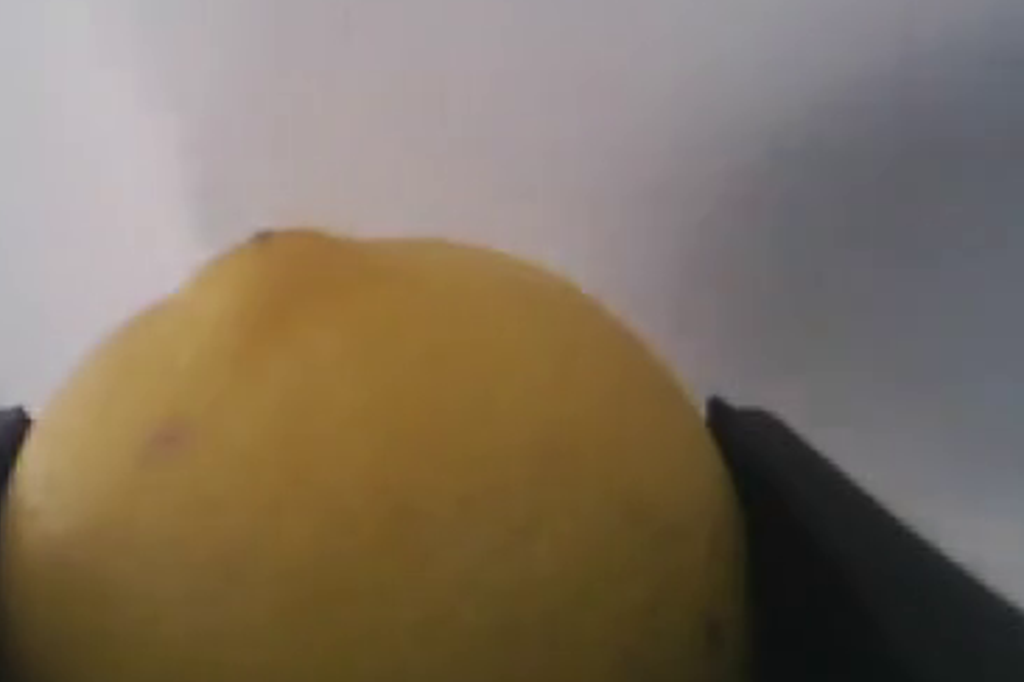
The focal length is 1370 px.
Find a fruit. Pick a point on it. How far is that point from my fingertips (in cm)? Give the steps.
Where the fingertips would meet: pixel (372, 508), depth: about 12.0 cm
Fruit: pixel (373, 540), depth: about 8.4 cm
Forward = object depth - fingertip depth = 8.4 - 12.0 = -3.6 cm
Right of the fingertips: about 0.0 cm
Down from the fingertips: about -0.8 cm
Total distance = sqrt(forward^2 + right^2 + down^2) = sqrt((-3.6)^2 + 0.0^2 + (-0.8)^2) = 3.7 cm
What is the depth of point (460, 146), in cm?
14.5
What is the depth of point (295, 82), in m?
0.14
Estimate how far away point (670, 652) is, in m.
0.09
